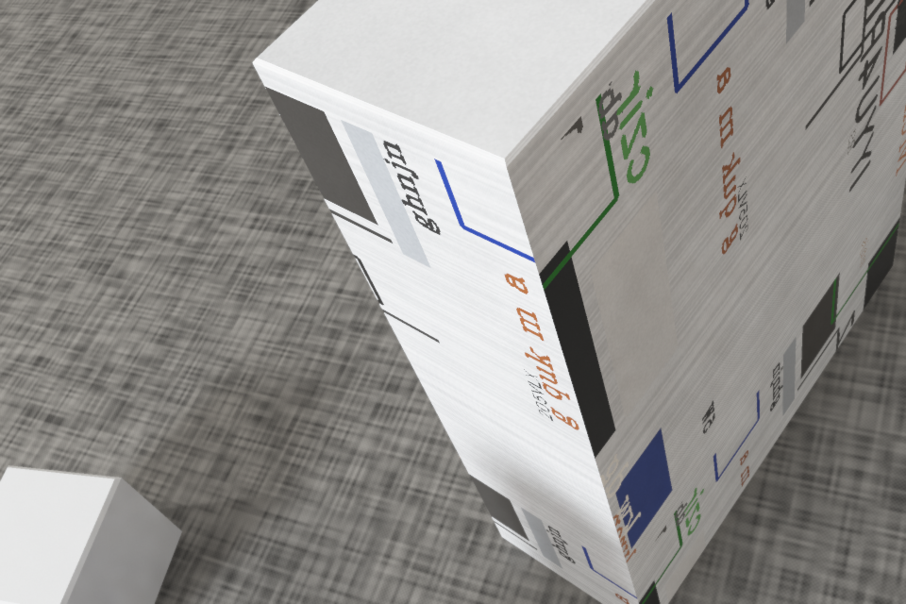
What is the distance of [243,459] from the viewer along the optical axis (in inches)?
15.44

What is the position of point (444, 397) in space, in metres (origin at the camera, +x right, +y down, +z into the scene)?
(-0.002, 0.025, 0.263)

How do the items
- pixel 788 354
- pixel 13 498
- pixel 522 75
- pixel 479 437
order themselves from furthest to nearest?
pixel 13 498 > pixel 788 354 > pixel 479 437 > pixel 522 75

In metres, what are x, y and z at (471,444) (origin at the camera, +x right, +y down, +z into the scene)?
(0.005, 0.039, 0.280)

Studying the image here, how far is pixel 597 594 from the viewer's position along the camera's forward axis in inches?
12.49

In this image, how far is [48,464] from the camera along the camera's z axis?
0.415 metres

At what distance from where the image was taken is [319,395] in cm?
40.1

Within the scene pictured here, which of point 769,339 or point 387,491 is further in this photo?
point 387,491

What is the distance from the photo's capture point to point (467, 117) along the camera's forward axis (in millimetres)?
157

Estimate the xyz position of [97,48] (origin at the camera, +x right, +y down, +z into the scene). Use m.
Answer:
(-0.207, -0.148, 0.588)

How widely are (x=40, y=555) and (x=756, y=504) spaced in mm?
235

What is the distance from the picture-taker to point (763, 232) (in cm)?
24.7

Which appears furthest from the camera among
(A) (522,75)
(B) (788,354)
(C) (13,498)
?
(C) (13,498)

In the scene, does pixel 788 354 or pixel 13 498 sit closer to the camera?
pixel 788 354

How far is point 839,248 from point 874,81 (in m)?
0.057

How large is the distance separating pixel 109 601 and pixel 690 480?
19.7 cm

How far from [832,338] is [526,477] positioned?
0.137 metres

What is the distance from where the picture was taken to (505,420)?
0.243 m

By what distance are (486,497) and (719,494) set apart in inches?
2.84

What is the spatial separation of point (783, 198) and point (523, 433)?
8.6 centimetres

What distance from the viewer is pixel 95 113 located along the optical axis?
1.807 feet

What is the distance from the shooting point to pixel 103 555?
33.5cm

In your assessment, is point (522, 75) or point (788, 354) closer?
point (522, 75)
